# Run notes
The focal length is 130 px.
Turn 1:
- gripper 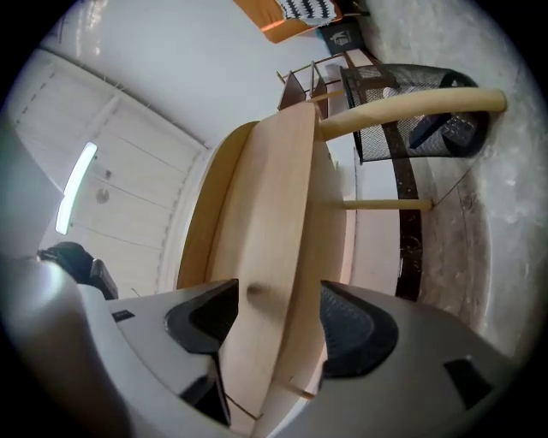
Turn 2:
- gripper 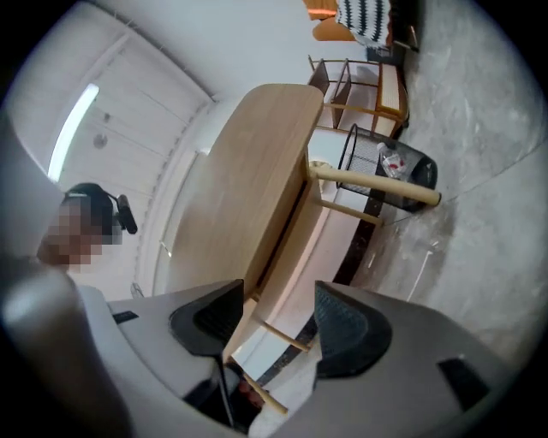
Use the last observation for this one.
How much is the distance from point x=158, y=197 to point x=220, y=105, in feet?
6ft
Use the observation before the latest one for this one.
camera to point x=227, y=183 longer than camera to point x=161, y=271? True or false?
False
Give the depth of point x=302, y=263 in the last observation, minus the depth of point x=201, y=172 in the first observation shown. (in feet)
-4ft
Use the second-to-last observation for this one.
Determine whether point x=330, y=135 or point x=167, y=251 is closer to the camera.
Point x=330, y=135
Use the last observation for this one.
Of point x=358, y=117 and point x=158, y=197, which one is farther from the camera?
Point x=158, y=197
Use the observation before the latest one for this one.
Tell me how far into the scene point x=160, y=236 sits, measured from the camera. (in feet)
6ft
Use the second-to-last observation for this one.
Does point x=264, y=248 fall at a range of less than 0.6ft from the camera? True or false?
True
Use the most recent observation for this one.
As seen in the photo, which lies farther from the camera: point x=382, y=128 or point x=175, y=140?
Point x=175, y=140
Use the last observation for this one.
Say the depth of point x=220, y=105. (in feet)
6ft
